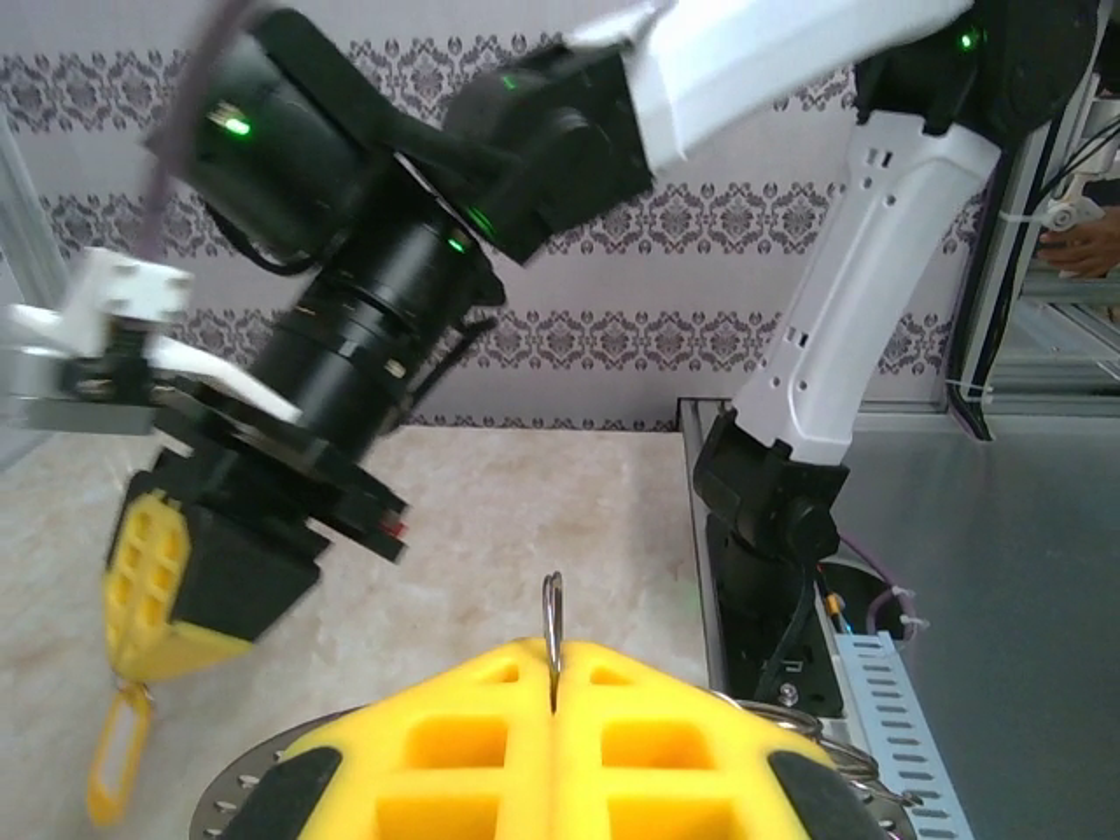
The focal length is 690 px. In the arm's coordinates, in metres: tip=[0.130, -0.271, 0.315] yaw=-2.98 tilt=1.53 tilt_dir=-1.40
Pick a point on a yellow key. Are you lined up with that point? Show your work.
Yellow key: pixel (116, 763)
Where the gripper would land if lowered vertically: below the image
Gap right in the image: about -0.161 m
Gap up in the image: about 0.088 m
Image right, in the arm's axes = (cos(yaw), sin(yaw)) = (cos(-2.98), sin(-2.98)) = (-0.987, -0.161)
Image up, in the arm's axes = (-sin(yaw), cos(yaw)) = (0.161, -0.987)
Move = gap right * image right + gap up * image up = -0.161 * (-0.987, -0.161) + 0.088 * (0.161, -0.987) = (0.173, -0.061) m
Goal = tip + move = (0.130, -0.271) + (0.173, -0.061) = (0.303, -0.332) m
Distance to move = sqrt(0.173^2 + (-0.061)^2) = 0.183 m
Lined up (within 0.02 m)? 0.183 >= 0.02, so no
